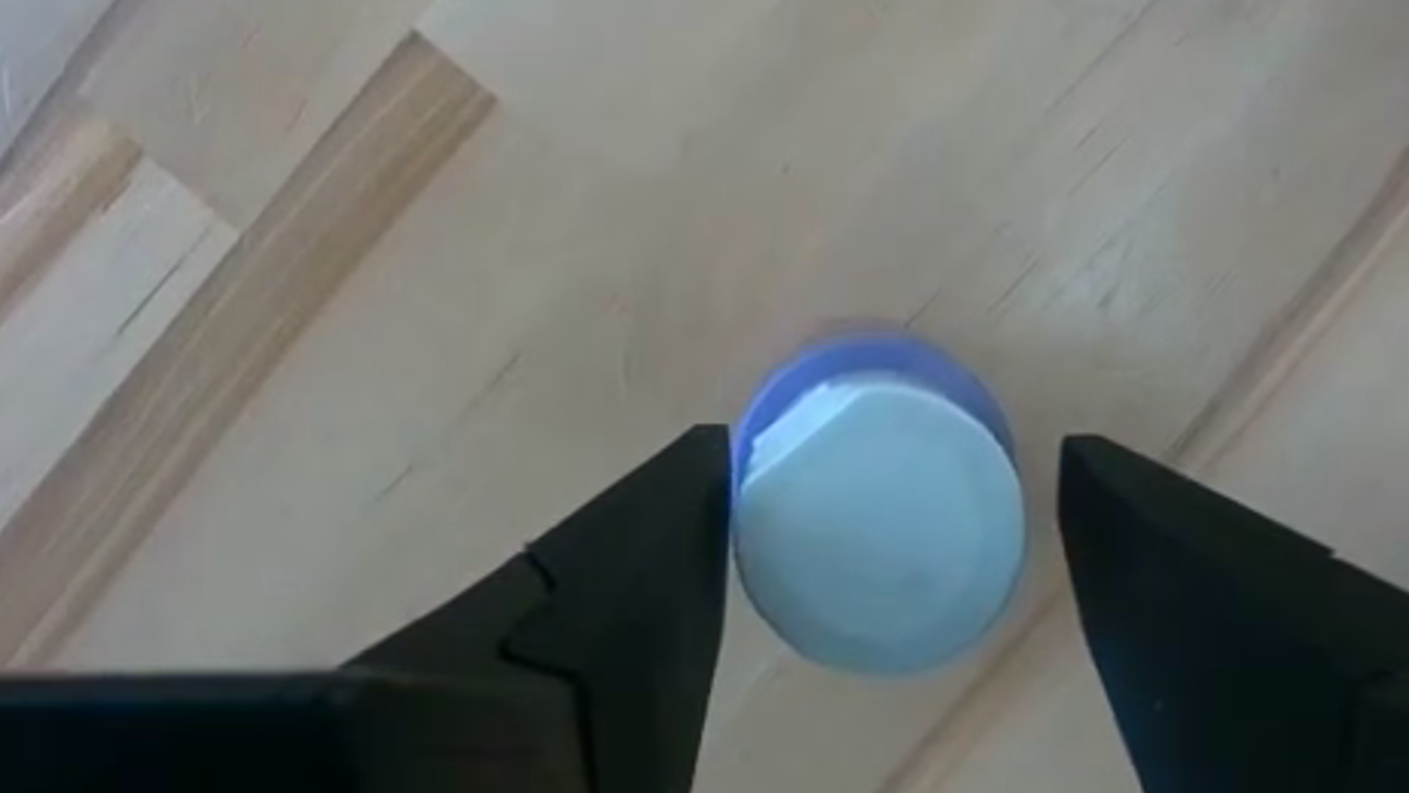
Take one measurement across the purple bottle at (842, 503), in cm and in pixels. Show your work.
True size ≈ 2.7 cm
Endpoints: (733, 503), (1023, 503)
Size in pixels = 1023 − 733 = 290 px
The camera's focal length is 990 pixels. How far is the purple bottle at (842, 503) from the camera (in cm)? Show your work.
Distance from the camera = focal length × true size ÷ size in pixels = 990 × 2.7 ÷ 290 = 9.2 cm
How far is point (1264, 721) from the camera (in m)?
0.068
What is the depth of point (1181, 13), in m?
0.186
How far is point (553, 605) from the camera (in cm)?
6.6
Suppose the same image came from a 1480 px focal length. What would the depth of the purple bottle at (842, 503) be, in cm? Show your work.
Distance from the camera = focal length × true size ÷ size in pixels = 1480 × 2.7 ÷ 290 = 13.8 cm
